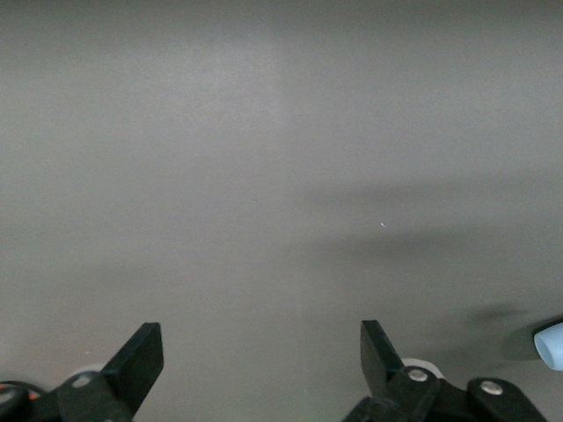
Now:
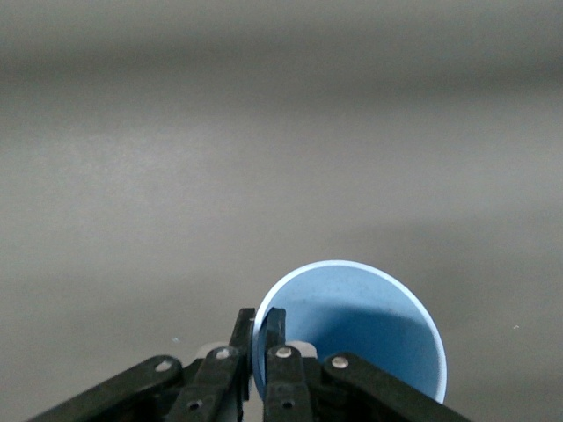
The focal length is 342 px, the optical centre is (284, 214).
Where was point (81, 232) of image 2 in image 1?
[309, 126]
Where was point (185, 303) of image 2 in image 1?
[396, 193]
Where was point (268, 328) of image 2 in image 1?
on the gripper
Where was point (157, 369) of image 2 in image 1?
on the gripper
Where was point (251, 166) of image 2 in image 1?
[475, 66]
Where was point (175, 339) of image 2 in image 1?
[383, 225]
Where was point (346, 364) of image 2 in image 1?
on the gripper
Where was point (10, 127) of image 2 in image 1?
[252, 22]
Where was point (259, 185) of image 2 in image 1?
[480, 85]
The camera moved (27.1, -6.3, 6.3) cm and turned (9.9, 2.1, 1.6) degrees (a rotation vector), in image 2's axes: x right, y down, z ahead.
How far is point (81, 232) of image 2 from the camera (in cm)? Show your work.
Same point in image 1: (309, 126)
Lens distortion: small
With the camera's turn undone = (309, 126) rotated by (-9.9, -2.1, -1.6) degrees = (294, 187)
Disparity in x = 294 - 81 = 213 px
Pixels from centre = 294 - 284 = 10 px
Depth = (focal length * move right - pixels from centre * move ahead) / disparity = (342 * 27.1 - 10 * 6.3) / 213 = (9268.2 - 63) / 213 = 9205.2 / 213 = 43.2 cm
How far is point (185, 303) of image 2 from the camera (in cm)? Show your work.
Same point in image 1: (396, 193)
Lens distortion: small
With the camera's turn undone = (396, 193) rotated by (-9.9, -2.1, -1.6) degrees = (383, 249)
Disparity in x = 383 - 185 = 198 px
Pixels from centre = 383 - 284 = 99 px
Depth = (focal length * move right - pixels from centre * move ahead) / disparity = (342 * 27.1 - 99 * 6.3) / 198 = (9268.2 - 623.7) / 198 = 8644.5 / 198 = 43.7 cm
